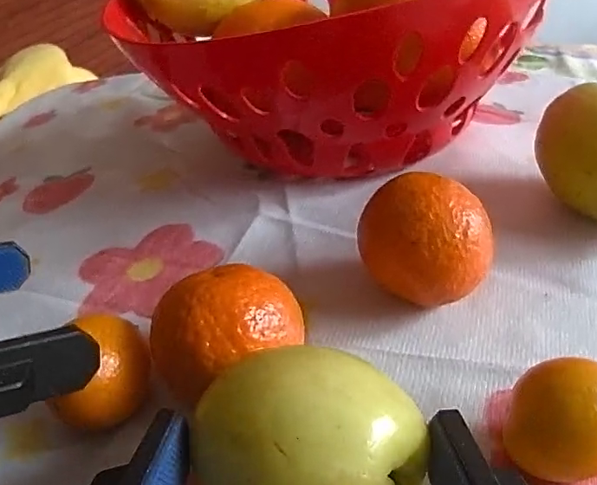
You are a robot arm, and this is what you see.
<question>Give me the range from the camera to the point at (259, 330). Use cm.</question>
<answer>Approx. 14.1 cm</answer>
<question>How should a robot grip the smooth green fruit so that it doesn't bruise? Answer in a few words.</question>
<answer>Gently, around its sides.</answer>
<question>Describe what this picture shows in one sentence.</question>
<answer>A gripper is around a pale green fruit on a table with a floral cloth, with several orange citrus fruits nearby and a red basket of fruit behind.</answer>
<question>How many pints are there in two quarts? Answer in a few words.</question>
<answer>Four pints.</answer>
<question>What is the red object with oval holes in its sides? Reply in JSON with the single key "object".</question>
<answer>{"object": "basket"}</answer>
